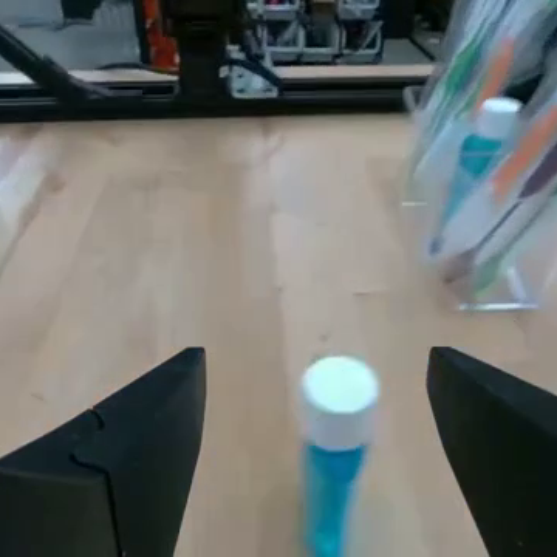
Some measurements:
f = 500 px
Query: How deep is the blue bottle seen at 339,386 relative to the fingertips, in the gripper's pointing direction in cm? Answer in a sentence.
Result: The axial distance from the jaws to the blue bottle seen at 339,386 is 3.4 cm.
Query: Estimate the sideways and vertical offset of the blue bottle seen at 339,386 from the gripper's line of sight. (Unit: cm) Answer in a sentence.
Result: Lining the jaws up with the blue bottle seen at 339,386 requires a translation of 1.1 cm to the right and 2.7 cm down.
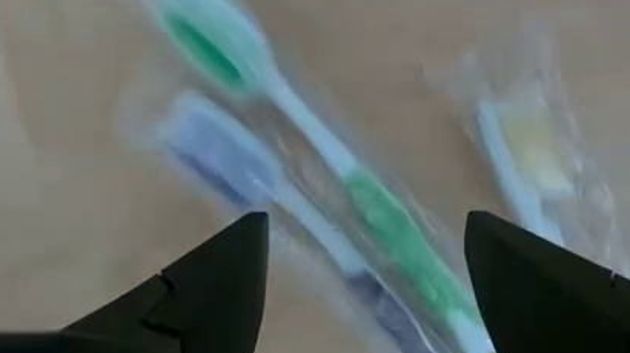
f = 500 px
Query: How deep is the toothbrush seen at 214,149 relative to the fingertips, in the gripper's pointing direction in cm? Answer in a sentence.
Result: The axial distance from the jaws to the toothbrush seen at 214,149 is 2.4 cm.
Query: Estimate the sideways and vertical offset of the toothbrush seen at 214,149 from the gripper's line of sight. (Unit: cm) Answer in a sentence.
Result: Lining the jaws up with the toothbrush seen at 214,149 requires a translation of 3.7 cm to the left and 0.9 cm up.
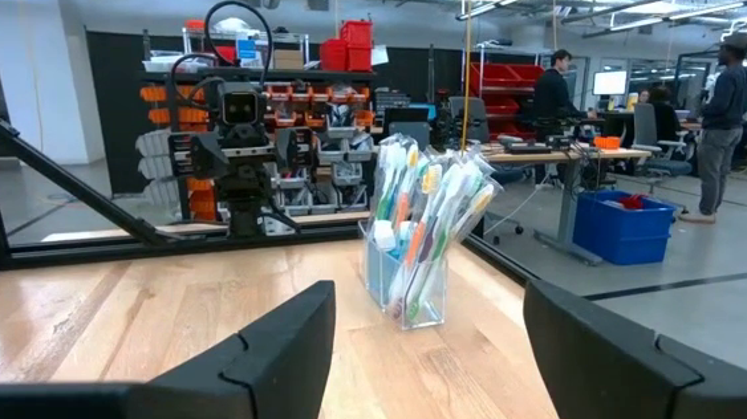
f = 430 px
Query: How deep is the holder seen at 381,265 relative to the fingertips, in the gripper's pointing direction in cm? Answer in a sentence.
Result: The axial distance from the jaws to the holder seen at 381,265 is 36.8 cm.
